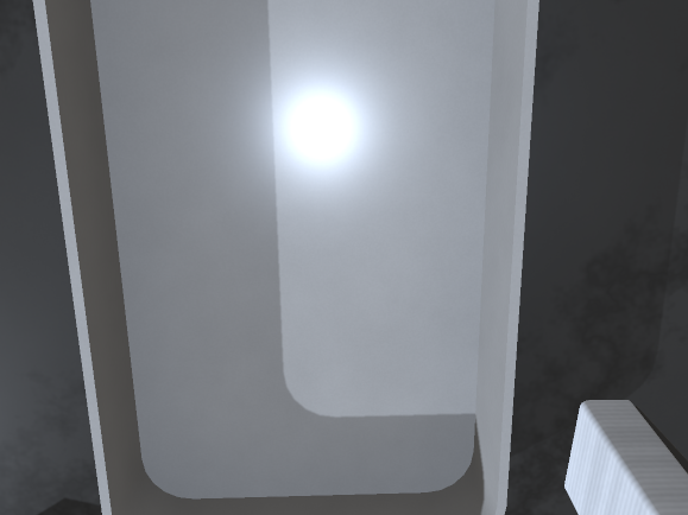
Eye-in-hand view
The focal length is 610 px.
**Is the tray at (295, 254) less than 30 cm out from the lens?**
yes

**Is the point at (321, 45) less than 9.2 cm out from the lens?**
no

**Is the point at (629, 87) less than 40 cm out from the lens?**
yes

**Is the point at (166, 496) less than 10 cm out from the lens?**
no

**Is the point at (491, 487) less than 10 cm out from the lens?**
no

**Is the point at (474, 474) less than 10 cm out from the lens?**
no

